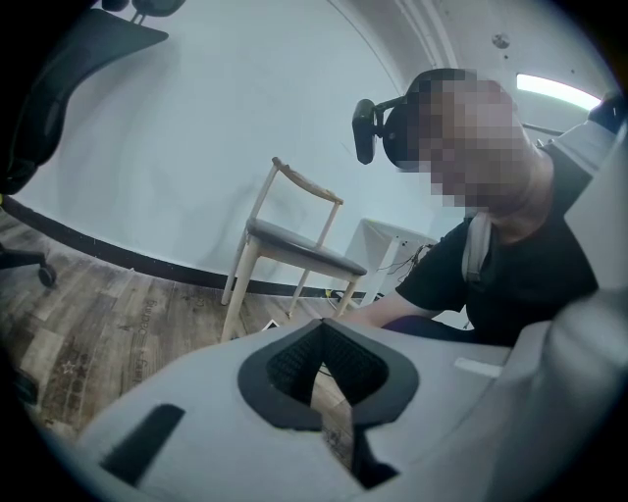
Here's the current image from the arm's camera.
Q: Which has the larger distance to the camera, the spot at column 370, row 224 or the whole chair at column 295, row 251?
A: the spot at column 370, row 224
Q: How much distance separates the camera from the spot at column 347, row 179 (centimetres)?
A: around 98.9 centimetres
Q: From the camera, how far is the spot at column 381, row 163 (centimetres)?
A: around 115.2 centimetres
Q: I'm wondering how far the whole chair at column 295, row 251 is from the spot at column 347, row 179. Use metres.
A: around 0.867 metres
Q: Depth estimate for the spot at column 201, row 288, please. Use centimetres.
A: around 60.1 centimetres
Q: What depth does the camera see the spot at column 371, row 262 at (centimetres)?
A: around 156.9 centimetres
